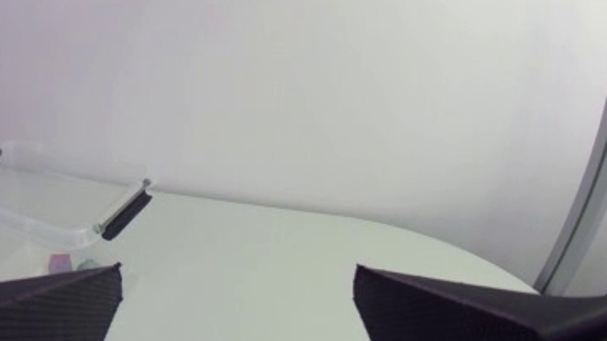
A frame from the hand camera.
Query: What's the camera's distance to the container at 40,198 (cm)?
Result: 49.2cm
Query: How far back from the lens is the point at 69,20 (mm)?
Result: 605mm
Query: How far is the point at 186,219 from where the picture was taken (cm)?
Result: 67.9cm
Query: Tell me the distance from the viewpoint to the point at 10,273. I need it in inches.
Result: 14.8in
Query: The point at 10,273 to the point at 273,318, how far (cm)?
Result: 36.5cm
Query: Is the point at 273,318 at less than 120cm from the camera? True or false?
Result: True
